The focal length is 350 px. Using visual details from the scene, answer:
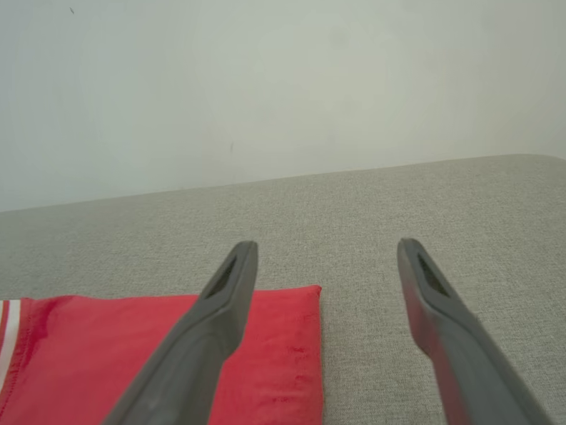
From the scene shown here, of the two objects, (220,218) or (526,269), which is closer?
(526,269)

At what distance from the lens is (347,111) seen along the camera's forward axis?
0.61 meters

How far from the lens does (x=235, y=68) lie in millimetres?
608

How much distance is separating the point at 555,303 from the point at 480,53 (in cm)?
47.4

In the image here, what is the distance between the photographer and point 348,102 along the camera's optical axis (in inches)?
23.80

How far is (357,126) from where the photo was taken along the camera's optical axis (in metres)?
0.62

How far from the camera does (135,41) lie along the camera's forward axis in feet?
2.01

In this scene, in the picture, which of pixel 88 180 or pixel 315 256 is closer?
pixel 315 256

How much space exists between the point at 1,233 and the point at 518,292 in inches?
22.85

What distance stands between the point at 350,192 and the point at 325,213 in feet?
0.19

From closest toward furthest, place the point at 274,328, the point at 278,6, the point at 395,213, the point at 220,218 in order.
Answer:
the point at 274,328
the point at 395,213
the point at 220,218
the point at 278,6

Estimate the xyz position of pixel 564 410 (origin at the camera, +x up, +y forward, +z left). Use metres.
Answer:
(-0.107, 0.159, -0.151)

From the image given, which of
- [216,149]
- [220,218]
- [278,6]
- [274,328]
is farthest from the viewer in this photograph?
[216,149]

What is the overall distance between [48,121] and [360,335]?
69.7 centimetres

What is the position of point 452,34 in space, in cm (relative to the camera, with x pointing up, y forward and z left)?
(28.0, 53.5, -26.4)

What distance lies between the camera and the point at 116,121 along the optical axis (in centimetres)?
67.8

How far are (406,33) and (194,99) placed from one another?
36.2cm

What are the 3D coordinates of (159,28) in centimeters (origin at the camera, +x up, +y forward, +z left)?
(28.3, 59.8, 18.6)

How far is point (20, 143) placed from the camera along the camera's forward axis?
2.369 ft

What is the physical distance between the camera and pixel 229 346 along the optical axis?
0.293ft

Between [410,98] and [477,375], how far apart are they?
23.62 inches

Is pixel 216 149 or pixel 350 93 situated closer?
pixel 350 93

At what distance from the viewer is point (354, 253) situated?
30.2 cm
